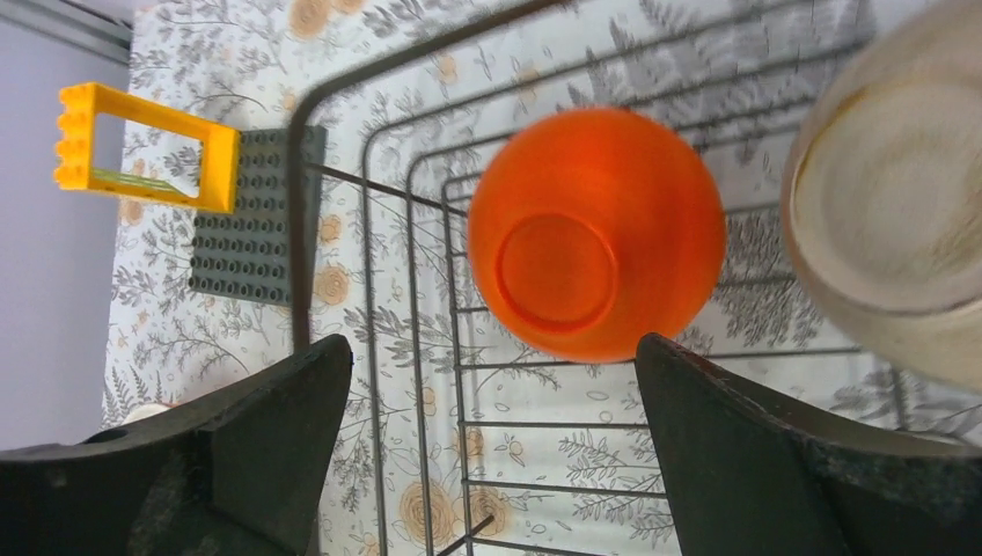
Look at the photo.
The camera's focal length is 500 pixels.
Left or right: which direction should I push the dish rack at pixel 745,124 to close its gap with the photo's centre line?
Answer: left
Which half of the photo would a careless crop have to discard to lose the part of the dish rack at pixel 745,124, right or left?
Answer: right
